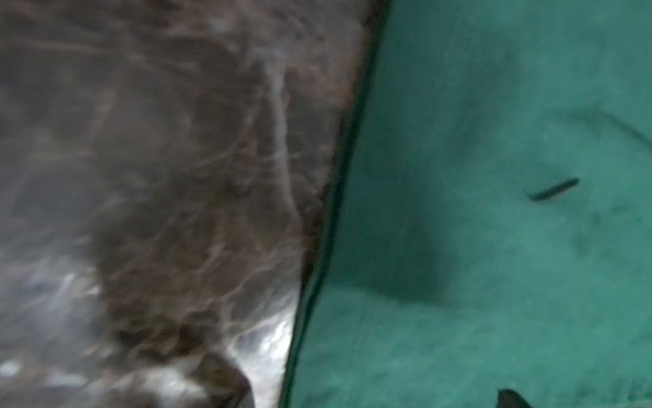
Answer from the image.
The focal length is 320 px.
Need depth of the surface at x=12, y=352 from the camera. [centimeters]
7.6 centimeters

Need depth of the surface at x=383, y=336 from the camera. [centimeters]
10.4 centimeters

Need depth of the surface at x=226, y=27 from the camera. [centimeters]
7.2 centimeters

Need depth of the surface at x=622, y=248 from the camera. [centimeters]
12.1 centimeters

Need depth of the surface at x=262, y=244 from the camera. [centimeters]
8.5 centimeters

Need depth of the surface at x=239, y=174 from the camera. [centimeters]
7.9 centimeters

